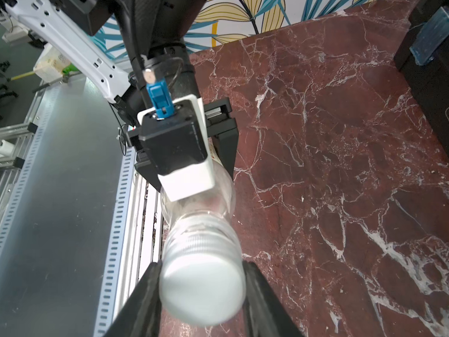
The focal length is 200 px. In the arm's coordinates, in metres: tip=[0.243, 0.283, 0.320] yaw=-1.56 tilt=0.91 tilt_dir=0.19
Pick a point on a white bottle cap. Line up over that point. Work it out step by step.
White bottle cap: pixel (201, 293)
Spot straight below the gripper: (205, 271)
Error right in the picture ~ 0.002 m
Error up in the picture ~ -0.006 m
Picture right, in the arm's axes = (cos(yaw), sin(yaw)) = (cos(-1.56), sin(-1.56)) = (0.011, -1.000)
Picture up, in the arm's axes = (-sin(yaw), cos(yaw)) = (1.000, 0.011)
Move = error right * picture right + error up * picture up = 0.002 * (0.011, -1.000) + (-0.006) * (1.000, 0.011) = (-0.006, -0.002) m
Target = tip + move = (0.243, 0.283) + (-0.006, -0.002) = (0.237, 0.281) m
Length of the move = sqrt((-0.006)**2 + (-0.002)**2) = 0.006 m
Lined up before the move (within 0.02 m)? 0.006 < 0.02, so yes
